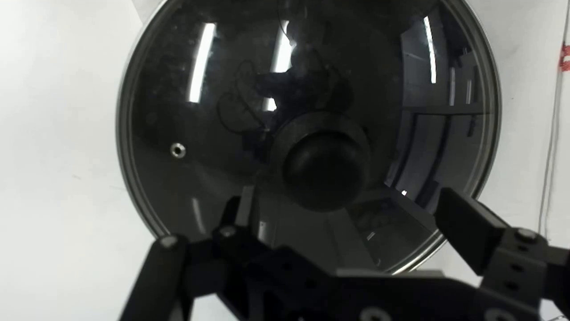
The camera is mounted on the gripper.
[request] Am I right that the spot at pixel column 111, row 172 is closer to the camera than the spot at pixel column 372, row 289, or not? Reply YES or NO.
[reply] NO
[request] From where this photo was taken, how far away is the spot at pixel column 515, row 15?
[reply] 301 millimeters
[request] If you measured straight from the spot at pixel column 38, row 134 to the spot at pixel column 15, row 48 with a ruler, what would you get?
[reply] 78 millimeters
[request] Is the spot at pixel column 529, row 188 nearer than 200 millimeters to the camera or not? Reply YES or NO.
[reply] NO
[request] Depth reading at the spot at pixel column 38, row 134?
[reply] 315 millimeters
